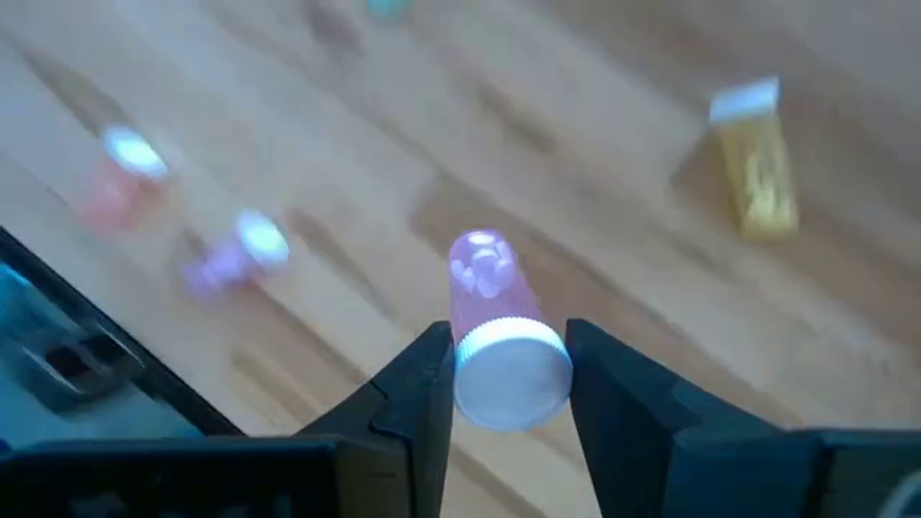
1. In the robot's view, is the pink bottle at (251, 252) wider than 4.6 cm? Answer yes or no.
No
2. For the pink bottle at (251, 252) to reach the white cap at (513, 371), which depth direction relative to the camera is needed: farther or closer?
Closer
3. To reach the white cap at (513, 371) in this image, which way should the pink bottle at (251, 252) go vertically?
Down
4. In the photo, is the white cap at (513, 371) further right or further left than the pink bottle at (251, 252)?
Right
